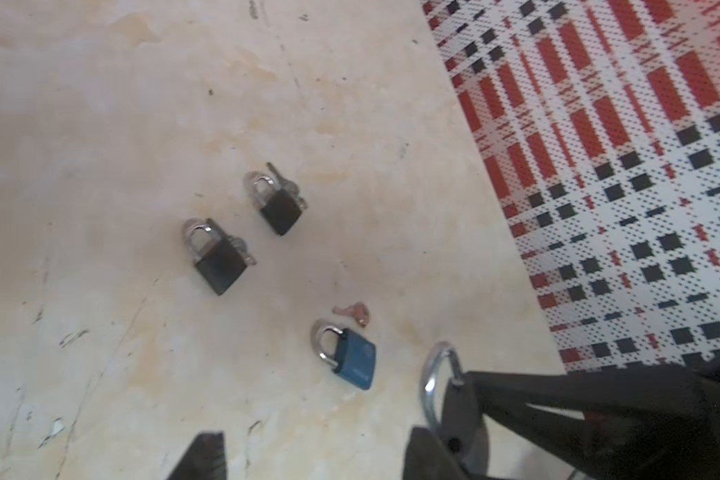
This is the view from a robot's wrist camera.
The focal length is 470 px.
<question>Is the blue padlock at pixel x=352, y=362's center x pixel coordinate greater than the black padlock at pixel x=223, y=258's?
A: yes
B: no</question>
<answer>A</answer>
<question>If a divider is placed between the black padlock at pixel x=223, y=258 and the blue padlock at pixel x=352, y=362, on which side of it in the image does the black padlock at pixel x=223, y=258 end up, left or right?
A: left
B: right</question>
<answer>A</answer>
